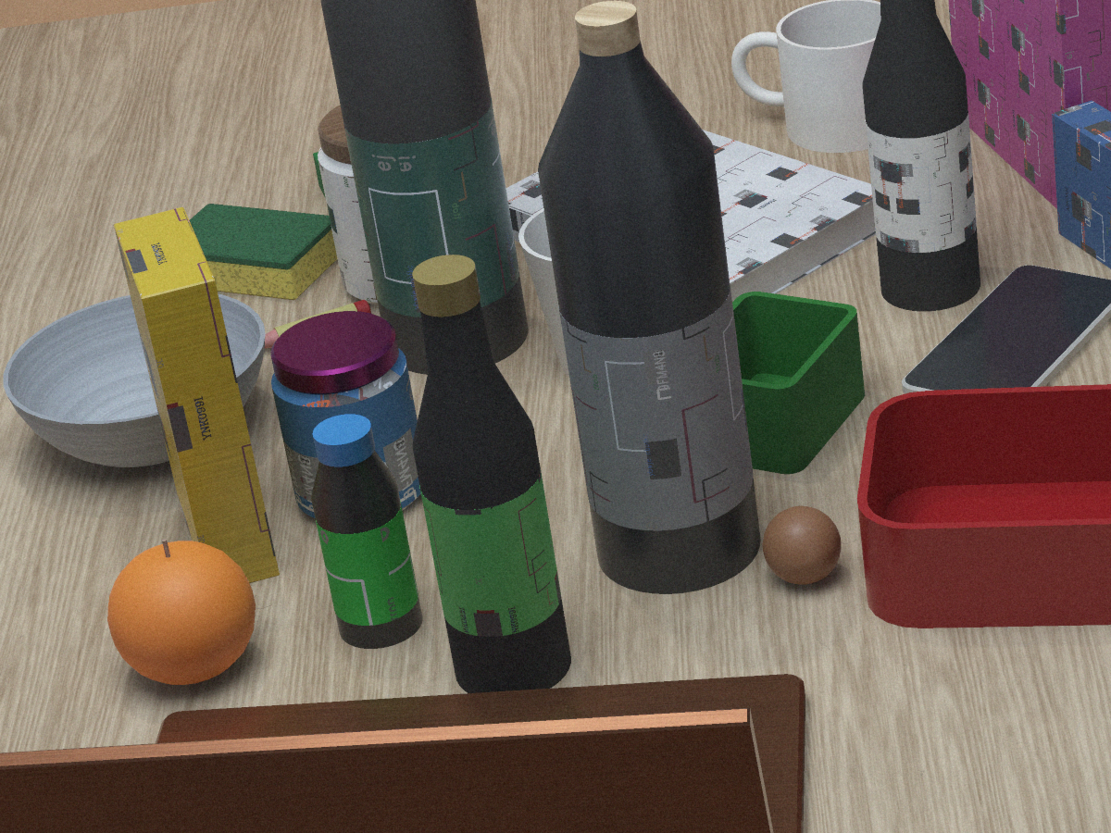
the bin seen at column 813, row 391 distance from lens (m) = 1.65
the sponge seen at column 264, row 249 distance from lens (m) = 1.91
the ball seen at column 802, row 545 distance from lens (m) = 1.53
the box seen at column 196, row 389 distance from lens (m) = 1.57
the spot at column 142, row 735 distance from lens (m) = 1.52
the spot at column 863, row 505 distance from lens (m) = 1.50
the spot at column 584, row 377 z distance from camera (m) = 1.52
